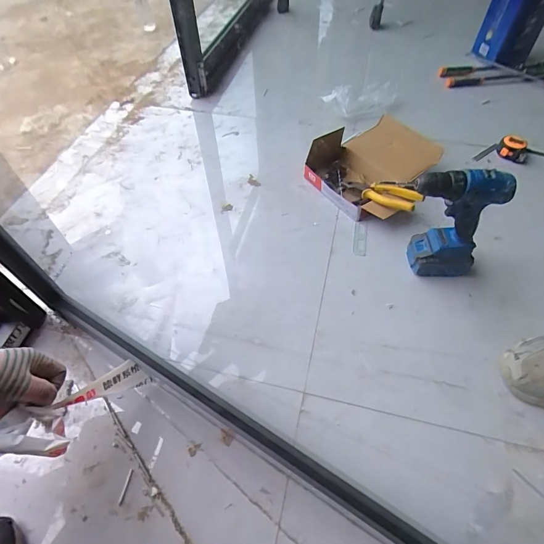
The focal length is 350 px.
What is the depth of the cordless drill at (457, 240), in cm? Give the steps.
Opposite edges: (403, 185), (517, 185)
Real size ≈ 21.4 cm
Size in the image = 517 - 403 = 114 px
Depth = focal length · real size / size in the image = 350 · 21.4 / 114 = 65.7 cm
